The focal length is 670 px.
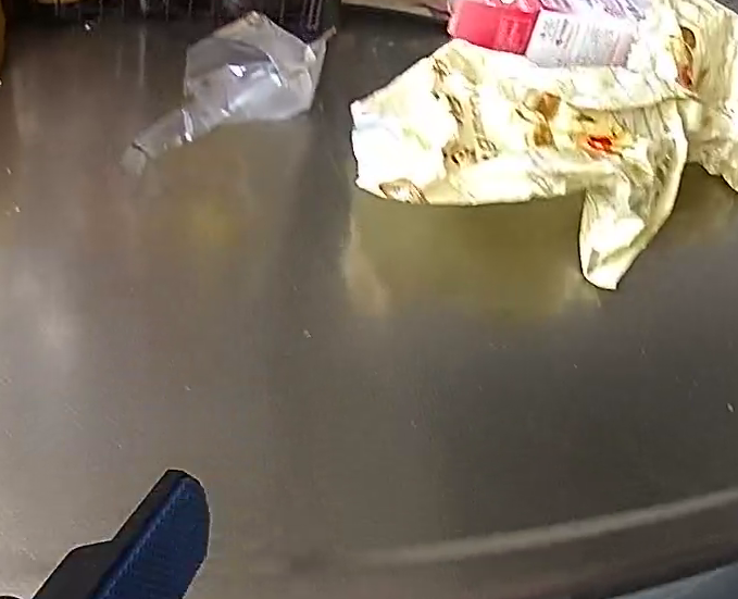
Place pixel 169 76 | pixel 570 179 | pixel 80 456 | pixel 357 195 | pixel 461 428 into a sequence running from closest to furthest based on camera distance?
pixel 80 456, pixel 461 428, pixel 570 179, pixel 357 195, pixel 169 76

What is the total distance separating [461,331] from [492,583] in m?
0.094

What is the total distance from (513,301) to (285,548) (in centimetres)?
13.0

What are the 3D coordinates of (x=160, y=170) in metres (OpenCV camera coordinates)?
(-0.089, -0.053, 0.269)

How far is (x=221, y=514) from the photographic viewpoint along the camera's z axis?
0.603 ft

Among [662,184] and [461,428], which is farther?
[662,184]

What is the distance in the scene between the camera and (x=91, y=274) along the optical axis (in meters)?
0.230

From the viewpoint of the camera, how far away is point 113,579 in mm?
80

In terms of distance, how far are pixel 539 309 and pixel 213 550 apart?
152 millimetres

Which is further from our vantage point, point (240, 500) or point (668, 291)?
point (668, 291)

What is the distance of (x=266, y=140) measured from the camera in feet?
0.958

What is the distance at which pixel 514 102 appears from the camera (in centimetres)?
25.6

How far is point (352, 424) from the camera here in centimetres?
21.0

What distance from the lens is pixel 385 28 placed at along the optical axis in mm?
381

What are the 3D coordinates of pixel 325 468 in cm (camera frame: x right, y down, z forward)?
(-1.4, 5.1, 19.9)

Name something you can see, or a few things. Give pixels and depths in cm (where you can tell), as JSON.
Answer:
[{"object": "crumpled clear plastic wrapper", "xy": [237, 79]}, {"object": "pink-and-white carton", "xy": [546, 17], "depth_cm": 31.1}, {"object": "crumpled pale-yellow plastic bag", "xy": [582, 119], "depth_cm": 25.9}, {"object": "brushed stainless-steel counter", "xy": [158, 348], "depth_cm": 21.6}]

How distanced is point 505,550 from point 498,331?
3.36 inches

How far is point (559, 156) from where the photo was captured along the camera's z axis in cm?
24.6
